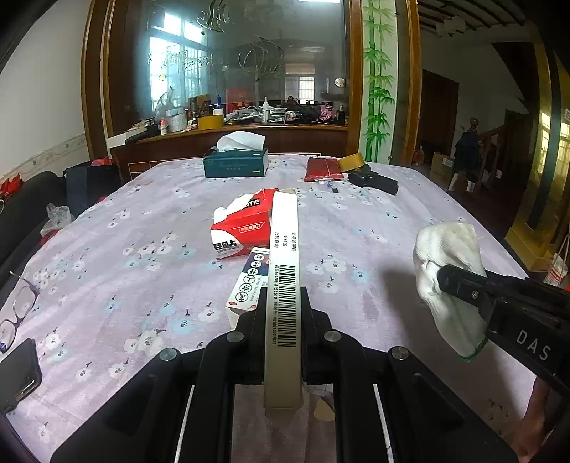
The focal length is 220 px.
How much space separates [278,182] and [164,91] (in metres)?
0.97

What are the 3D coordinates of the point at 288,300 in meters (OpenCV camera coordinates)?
(0.002, 0.026, 0.087)

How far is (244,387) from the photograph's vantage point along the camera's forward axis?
13.1 centimetres

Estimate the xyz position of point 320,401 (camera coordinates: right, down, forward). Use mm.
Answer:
(26, 116, 120)

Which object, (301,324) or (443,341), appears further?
(443,341)

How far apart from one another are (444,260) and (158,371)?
173 mm

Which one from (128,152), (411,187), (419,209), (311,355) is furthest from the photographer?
(128,152)

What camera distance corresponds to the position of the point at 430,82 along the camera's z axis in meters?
2.83

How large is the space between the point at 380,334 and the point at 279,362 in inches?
5.23

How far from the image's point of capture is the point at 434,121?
10.726 ft

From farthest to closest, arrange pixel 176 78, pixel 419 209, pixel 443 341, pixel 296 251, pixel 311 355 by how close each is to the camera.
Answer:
1. pixel 176 78
2. pixel 419 209
3. pixel 443 341
4. pixel 296 251
5. pixel 311 355

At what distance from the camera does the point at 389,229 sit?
307 mm

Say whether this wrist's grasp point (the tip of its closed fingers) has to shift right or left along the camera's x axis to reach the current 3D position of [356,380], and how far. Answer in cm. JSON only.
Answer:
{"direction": "right", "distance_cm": 2.3}

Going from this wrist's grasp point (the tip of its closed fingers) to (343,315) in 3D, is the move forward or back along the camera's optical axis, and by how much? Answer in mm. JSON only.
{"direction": "forward", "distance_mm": 55}

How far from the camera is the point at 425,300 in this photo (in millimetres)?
130

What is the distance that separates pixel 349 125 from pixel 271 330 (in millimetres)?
864

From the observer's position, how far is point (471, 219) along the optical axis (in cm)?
33.8

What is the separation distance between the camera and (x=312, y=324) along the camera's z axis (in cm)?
8.5

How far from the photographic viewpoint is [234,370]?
6.7 cm

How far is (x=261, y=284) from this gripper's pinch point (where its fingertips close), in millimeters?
48

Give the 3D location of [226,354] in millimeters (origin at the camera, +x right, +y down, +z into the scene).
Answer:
(-21, 42, 69)

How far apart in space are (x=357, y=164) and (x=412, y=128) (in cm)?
48.4

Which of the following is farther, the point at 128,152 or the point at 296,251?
the point at 128,152

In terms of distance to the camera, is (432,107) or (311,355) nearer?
(311,355)

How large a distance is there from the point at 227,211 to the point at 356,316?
0.525 ft

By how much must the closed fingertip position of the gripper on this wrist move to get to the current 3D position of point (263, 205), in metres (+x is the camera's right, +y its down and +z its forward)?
(-0.019, -0.064, 0.074)

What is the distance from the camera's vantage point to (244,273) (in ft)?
0.61
